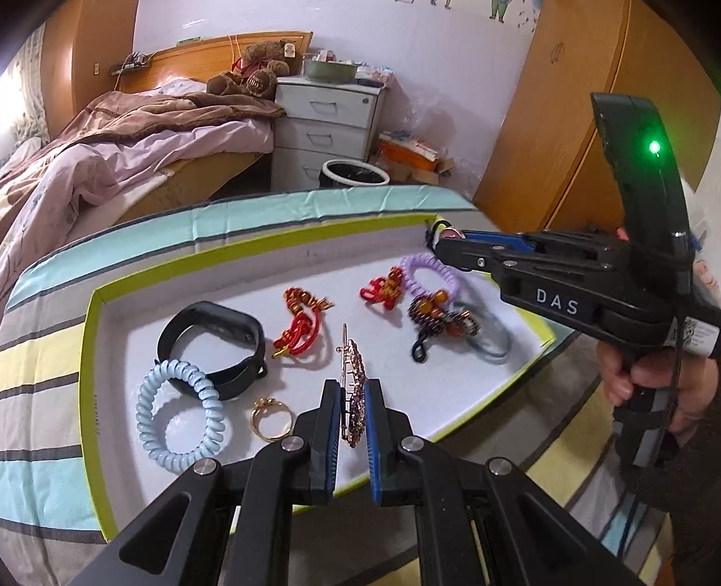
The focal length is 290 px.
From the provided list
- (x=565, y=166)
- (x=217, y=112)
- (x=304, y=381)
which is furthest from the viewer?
(x=217, y=112)

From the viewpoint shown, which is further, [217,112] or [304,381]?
[217,112]

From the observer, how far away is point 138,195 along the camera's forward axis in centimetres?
48.8

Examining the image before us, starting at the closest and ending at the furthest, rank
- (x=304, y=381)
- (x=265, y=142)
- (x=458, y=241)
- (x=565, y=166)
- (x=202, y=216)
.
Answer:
(x=304, y=381) → (x=458, y=241) → (x=202, y=216) → (x=565, y=166) → (x=265, y=142)

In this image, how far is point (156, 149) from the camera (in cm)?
53.2

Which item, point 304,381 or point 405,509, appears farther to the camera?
point 304,381

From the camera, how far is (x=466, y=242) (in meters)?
0.166

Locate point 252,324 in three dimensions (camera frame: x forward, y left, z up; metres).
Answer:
(0.144, 0.058, -0.016)

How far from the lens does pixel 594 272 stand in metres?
0.096

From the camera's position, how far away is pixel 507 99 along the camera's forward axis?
1.078 meters

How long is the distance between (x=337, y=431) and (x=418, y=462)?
0.031m

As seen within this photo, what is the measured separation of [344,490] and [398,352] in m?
0.097

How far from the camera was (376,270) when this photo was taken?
0.728ft

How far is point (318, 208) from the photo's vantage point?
271mm

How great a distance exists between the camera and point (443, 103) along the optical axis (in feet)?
3.854

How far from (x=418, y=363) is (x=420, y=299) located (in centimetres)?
4.0

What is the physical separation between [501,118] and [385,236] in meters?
1.471

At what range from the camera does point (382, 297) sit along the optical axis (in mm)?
178

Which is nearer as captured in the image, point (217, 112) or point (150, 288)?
point (150, 288)

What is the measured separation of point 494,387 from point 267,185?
1.308 meters

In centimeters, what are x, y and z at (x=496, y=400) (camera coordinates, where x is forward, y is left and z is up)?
(16.1, -8.9, -6.8)

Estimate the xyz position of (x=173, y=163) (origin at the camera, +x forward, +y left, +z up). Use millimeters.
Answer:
(593, 499, 362)

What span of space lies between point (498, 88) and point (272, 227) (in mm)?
1505
